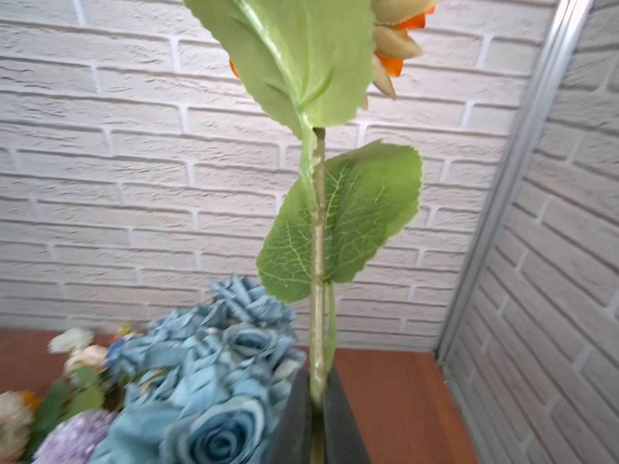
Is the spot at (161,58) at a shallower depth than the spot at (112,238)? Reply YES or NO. YES
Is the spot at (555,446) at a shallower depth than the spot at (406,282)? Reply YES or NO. YES
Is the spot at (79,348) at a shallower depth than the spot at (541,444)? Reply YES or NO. NO
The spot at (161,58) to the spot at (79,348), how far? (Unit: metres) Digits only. 0.584
